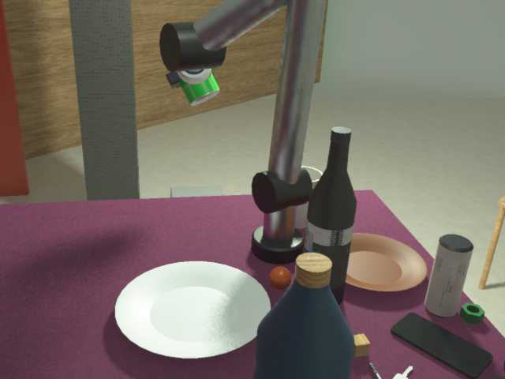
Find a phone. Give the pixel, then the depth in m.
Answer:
(443, 345), 0.814 m

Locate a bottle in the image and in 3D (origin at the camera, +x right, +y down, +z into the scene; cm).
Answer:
(333, 212), at (12.3, 3.6, 81.7)

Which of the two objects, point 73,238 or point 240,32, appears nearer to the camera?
point 240,32

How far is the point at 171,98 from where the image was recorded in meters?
4.536

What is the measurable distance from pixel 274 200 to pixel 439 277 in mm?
301

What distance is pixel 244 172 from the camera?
3689mm

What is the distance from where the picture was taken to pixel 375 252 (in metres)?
1.058

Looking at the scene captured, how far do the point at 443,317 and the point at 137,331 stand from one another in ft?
1.620

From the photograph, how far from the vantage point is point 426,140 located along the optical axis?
176.84 inches

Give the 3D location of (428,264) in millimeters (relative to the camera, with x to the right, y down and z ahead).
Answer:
(341, 144, 1036)

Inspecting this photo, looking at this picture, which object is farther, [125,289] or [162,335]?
[125,289]

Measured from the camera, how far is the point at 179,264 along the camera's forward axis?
95.6 cm

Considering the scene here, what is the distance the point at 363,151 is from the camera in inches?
164.58

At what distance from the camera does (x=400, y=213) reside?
3.239m

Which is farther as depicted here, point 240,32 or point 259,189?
point 259,189

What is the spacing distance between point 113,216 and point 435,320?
67.3 cm

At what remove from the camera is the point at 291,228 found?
1.009 m

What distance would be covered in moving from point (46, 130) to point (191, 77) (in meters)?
3.043

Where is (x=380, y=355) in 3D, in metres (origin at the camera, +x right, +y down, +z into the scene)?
(0.191, 0.248, 0.799)
